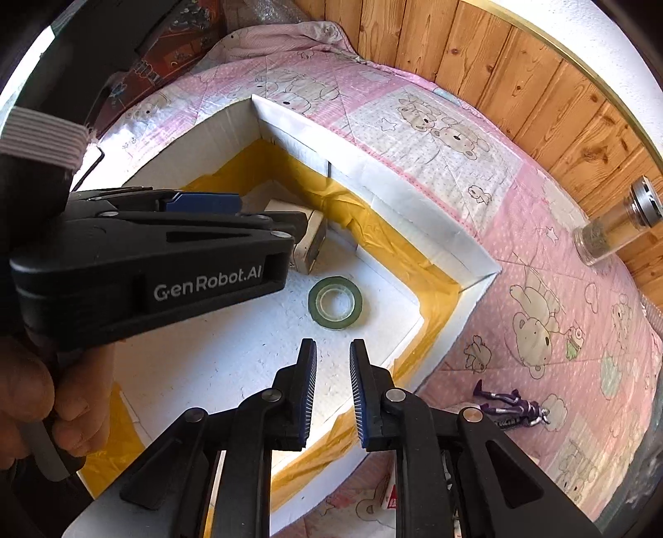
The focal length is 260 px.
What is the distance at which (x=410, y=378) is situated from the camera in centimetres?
11.2

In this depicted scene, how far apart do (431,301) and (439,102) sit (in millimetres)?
380

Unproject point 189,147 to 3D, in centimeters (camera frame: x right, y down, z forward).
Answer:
(-11.3, -10.7, 16.1)

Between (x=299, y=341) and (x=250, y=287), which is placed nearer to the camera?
(x=250, y=287)

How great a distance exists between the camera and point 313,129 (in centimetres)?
14.9

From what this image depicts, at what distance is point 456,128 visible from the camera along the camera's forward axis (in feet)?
1.047

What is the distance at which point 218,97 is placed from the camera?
0.339m

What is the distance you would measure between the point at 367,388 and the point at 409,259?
0.383 ft

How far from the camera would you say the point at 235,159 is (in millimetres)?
208

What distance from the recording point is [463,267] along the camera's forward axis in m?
0.140

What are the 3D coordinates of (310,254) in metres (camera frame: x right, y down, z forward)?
(-0.017, -0.022, 0.217)

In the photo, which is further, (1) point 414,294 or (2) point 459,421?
(1) point 414,294

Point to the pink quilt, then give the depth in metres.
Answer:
[539, 256], 0.254 metres

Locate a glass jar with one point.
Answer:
[613, 231]

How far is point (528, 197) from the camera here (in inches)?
11.18

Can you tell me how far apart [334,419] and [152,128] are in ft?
1.759

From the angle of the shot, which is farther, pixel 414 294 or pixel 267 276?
pixel 414 294

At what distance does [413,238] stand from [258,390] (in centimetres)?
17.9

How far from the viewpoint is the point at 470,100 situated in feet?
1.078
